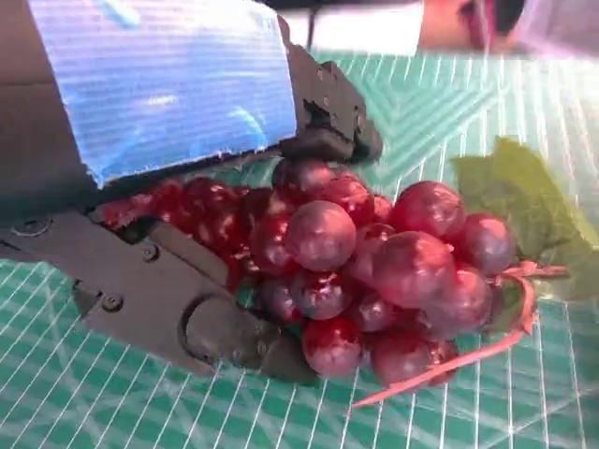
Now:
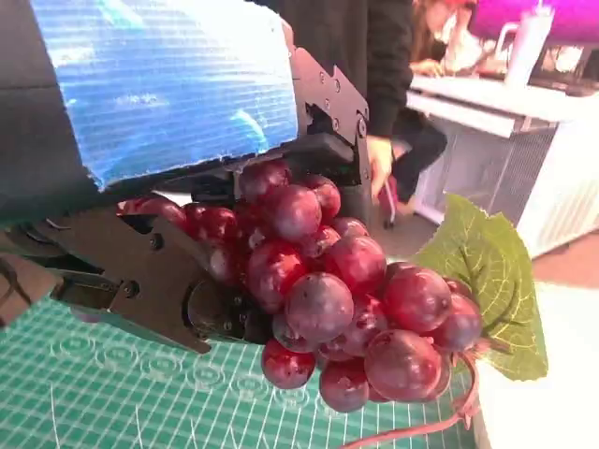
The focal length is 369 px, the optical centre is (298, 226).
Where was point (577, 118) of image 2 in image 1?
out of view
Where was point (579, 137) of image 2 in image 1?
out of view
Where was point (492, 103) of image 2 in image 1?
out of view
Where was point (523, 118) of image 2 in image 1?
out of view
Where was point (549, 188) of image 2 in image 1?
out of view
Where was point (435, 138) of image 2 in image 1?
out of view
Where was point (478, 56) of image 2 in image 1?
out of view
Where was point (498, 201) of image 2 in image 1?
out of view
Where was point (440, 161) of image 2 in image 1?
out of view
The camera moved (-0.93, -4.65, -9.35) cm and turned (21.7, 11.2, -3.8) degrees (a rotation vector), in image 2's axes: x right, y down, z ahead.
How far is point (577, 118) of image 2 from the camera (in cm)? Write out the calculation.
Match in image 1: out of view, so can't triangulate
Depth ≈ 154.8 cm
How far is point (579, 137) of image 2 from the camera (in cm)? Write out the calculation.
Match in image 1: out of view, so can't triangulate
Depth ≈ 167.2 cm
